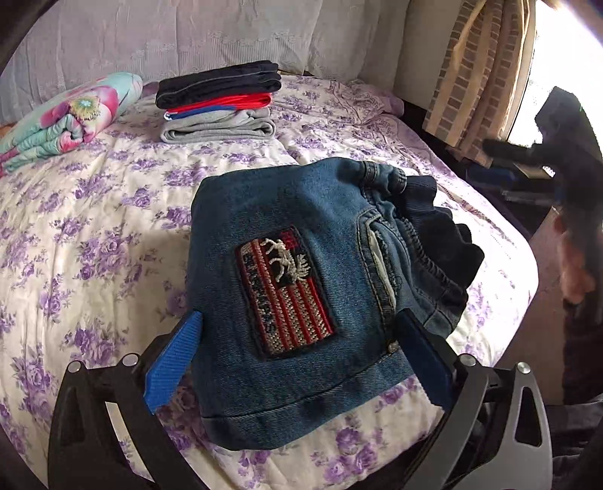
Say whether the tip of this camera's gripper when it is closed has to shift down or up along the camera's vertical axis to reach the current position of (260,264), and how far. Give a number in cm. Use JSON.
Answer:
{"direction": "up", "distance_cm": 2.6}

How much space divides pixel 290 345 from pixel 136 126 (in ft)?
1.921

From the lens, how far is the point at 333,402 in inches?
3.57

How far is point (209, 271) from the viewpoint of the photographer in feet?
0.392

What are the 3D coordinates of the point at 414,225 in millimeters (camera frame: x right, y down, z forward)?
(86, -17, 160)

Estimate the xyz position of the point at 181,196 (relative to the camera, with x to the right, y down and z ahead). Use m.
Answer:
(-0.142, -0.061, 0.249)

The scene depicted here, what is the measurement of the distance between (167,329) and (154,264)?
0.066 m

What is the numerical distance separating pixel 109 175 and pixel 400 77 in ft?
3.658

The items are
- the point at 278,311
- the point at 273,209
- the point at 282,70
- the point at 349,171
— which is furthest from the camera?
the point at 282,70

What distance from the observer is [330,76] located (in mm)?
708

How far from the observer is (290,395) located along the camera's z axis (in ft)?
0.288

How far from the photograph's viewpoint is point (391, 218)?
15.4cm

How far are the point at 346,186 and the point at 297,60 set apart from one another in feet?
2.528

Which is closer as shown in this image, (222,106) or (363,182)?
(363,182)

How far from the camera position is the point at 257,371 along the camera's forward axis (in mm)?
93

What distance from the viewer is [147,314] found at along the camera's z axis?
0.459ft

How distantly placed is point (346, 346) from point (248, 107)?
448 mm

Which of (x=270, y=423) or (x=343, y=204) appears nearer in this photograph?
(x=270, y=423)

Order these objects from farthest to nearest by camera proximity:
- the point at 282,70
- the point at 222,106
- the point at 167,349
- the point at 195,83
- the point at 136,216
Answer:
the point at 282,70
the point at 222,106
the point at 195,83
the point at 136,216
the point at 167,349

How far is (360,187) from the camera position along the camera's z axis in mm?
162

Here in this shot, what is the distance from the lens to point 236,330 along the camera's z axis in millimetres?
103

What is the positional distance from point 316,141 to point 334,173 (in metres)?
0.362

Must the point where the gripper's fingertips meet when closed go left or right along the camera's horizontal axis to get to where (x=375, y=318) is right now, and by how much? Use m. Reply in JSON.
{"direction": "right", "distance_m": 0.038}

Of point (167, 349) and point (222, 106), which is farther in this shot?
point (222, 106)

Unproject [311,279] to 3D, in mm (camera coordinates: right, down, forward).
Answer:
(6, 15, 112)

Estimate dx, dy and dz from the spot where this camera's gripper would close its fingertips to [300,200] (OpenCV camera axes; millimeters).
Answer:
(1, -62, 2)

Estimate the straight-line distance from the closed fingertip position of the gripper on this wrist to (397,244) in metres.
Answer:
0.072
